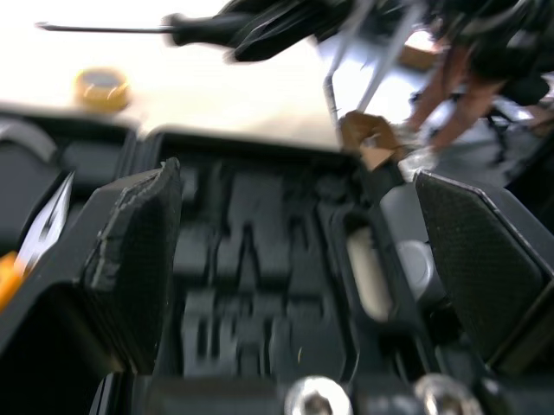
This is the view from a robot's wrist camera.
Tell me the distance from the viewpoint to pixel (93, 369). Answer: 61 millimeters
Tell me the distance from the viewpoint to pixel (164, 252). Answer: 78 millimeters
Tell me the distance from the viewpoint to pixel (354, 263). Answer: 267 millimeters
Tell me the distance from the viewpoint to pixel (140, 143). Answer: 256 millimeters
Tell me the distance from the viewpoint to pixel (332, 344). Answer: 210 millimeters
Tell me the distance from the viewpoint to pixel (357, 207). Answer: 292 millimeters
